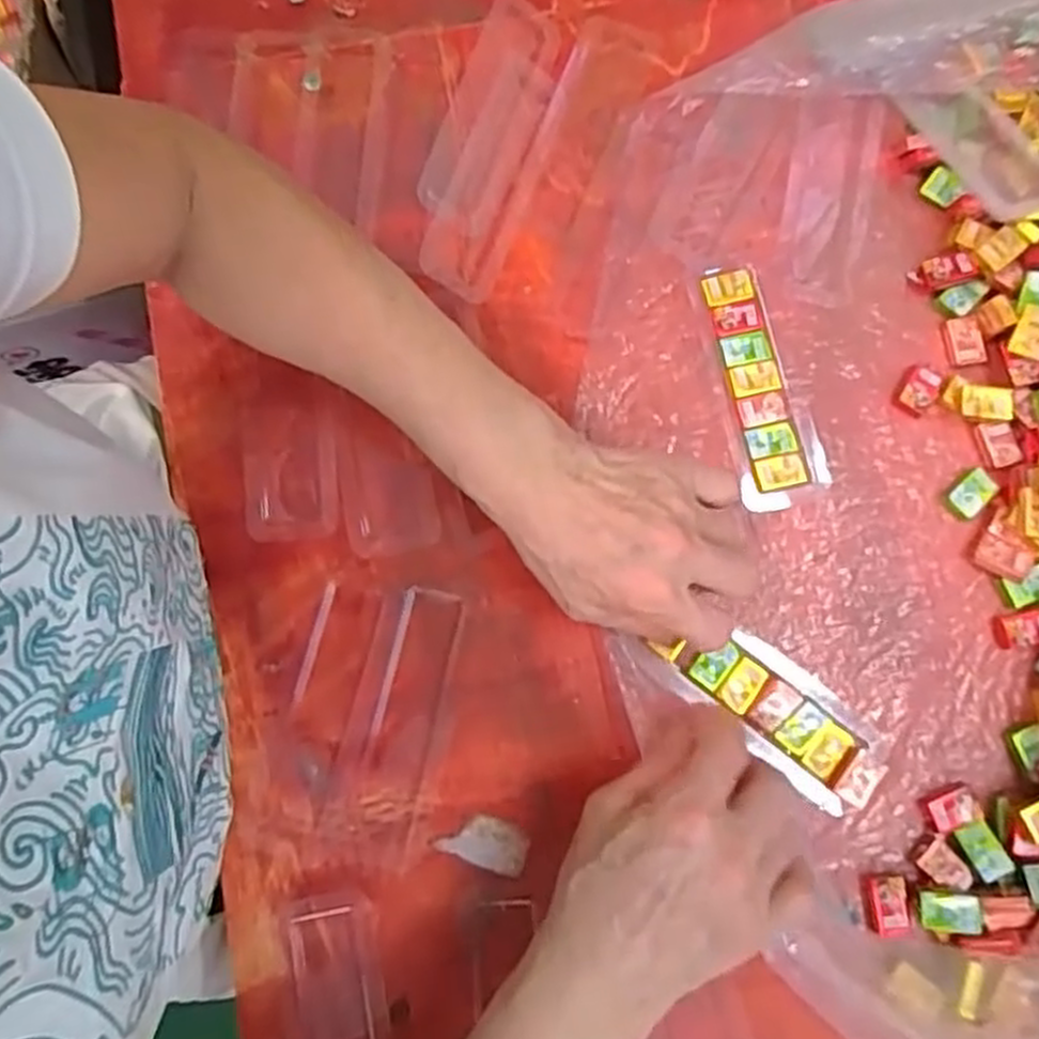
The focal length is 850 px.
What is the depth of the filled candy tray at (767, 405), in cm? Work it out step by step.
Opposite edges: (735, 267), (786, 509)
Real size: about 13.2 cm
Apparent size = sqrt((786 - 735)^2 + (509 - 267)^2) = 247 px
Distance = focal length * real size / apparent size = 850 * 13.2 / 247 = 45.4 cm
